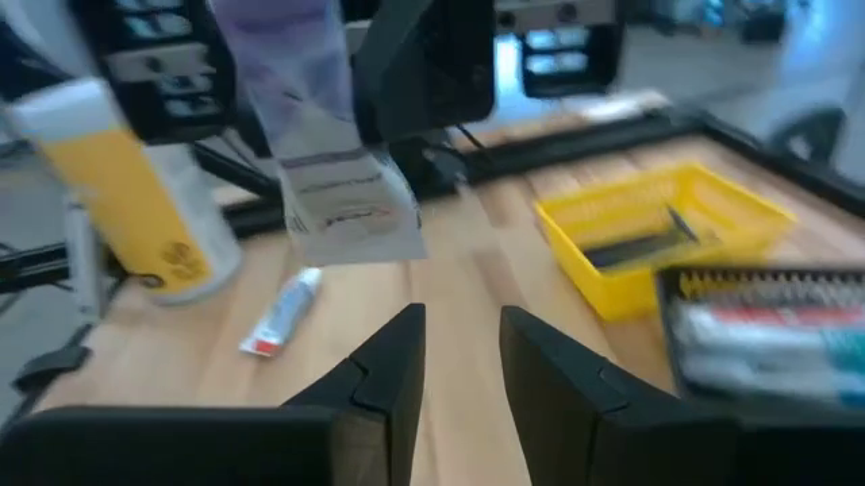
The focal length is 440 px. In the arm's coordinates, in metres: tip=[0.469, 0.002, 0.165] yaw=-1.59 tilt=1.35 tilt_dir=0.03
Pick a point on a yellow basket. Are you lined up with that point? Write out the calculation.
Yellow basket: at (614, 211)
Going straight down, the gripper lands: below the image
Offset right in the image ~ 0.132 m
Offset up in the image ~ 0.269 m
Image right, in the arm's axes = (cos(yaw), sin(yaw)) = (cos(-1.59), sin(-1.59)) = (-0.019, -1.000)
Image up, in the arm's axes = (-sin(yaw), cos(yaw)) = (1.000, -0.019)
Move = offset right * image right + offset up * image up = 0.132 * (-0.019, -1.000) + 0.269 * (1.000, -0.019) = (0.266, -0.137) m
Target = tip + move = (0.469, 0.002) + (0.266, -0.137) = (0.735, -0.135) m
Length of the move = sqrt(0.266**2 + (-0.137)**2) = 0.299 m
Lined up (within 0.02 m)? 0.299 >= 0.02, so no
